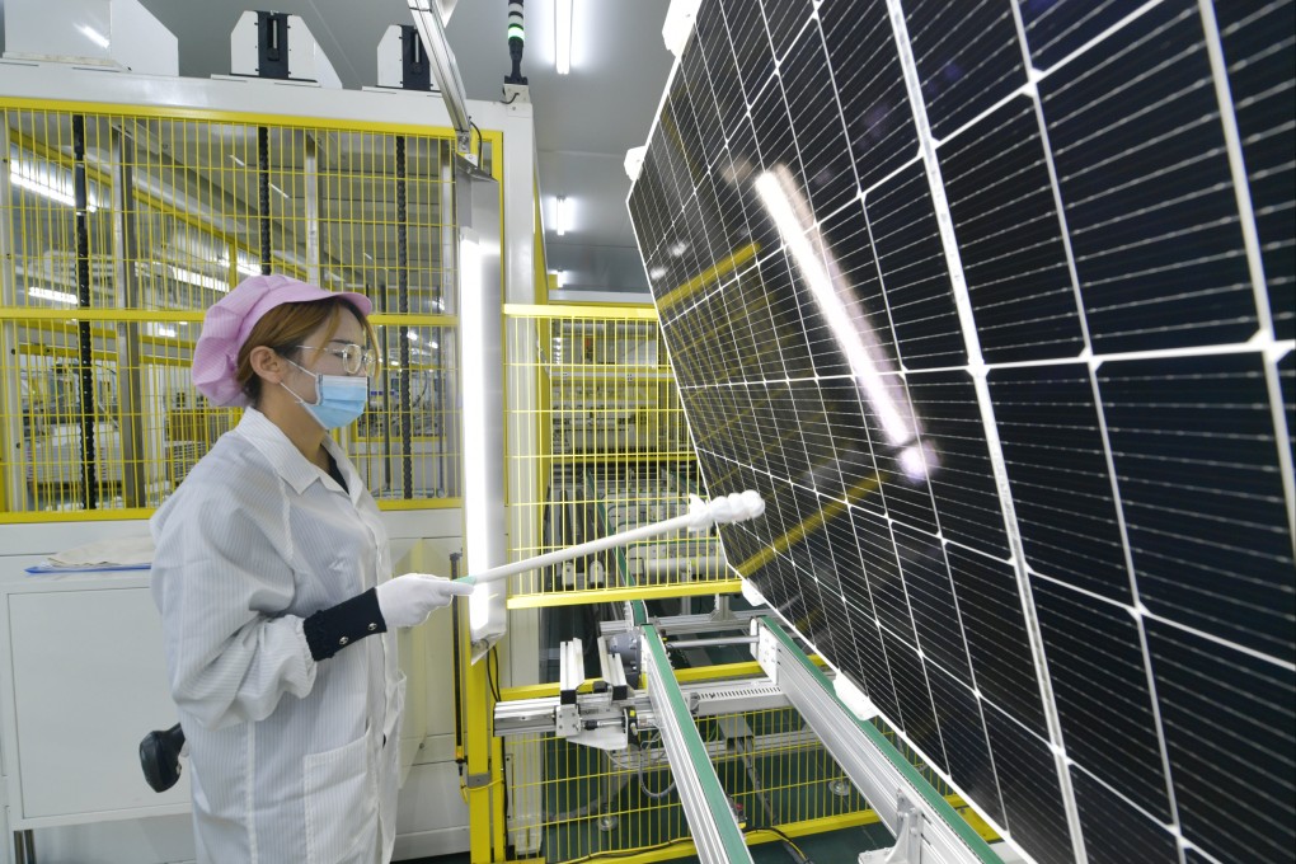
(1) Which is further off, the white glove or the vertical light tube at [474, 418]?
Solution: vertical light tube
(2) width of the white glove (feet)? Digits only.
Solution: 0.3
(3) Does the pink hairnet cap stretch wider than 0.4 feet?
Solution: Yes.
